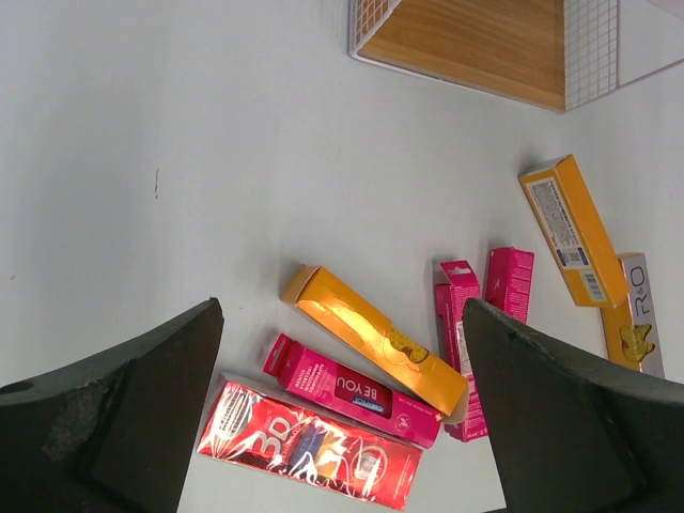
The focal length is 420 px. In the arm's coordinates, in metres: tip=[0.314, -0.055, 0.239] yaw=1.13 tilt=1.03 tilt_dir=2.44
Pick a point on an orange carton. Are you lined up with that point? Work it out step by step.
Orange carton: pixel (554, 186)
Going straight down, the gripper lands at: (238, 303)
Offset right in the image ≈ 0.342 m
Offset up in the image ≈ 0.128 m
Image right, in the arm's axes = (cos(yaw), sin(yaw)) = (cos(1.13), sin(1.13)) = (0.427, 0.904)
Image up, in the arm's axes = (-sin(yaw), cos(yaw)) = (-0.904, 0.427)
Move = offset right × image right + offset up × image up = 0.342 × (0.427, 0.904) + 0.128 × (-0.904, 0.427) = (0.030, 0.364) m
Target = tip + move = (0.314, -0.055) + (0.030, 0.364) = (0.344, 0.309) m
Distance to move = √(0.030² + 0.364²) = 0.365 m
Lined up (within 0.02 m)? 0.365 ≥ 0.02, so no
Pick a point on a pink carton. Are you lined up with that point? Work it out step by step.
Pink carton: pixel (305, 373)
Going straight down, the gripper lands at: (238, 303)
Offset right in the image ≈ 0.051 m
Offset up in the image ≈ -0.058 m
Image right, in the arm's axes = (cos(yaw), sin(yaw)) = (cos(1.13), sin(1.13)) = (0.427, 0.904)
Image up, in the arm's axes = (-sin(yaw), cos(yaw)) = (-0.904, 0.427)
Move = offset right × image right + offset up × image up = 0.051 × (0.427, 0.904) + (-0.058) × (-0.904, 0.427) = (0.074, 0.021) m
Target = tip + move = (0.314, -0.055) + (0.074, 0.021) = (0.388, -0.034) m
Distance to move = √(0.074² + 0.021²) = 0.077 m
Lined up (within 0.02 m)? 0.077 ≥ 0.02, so no
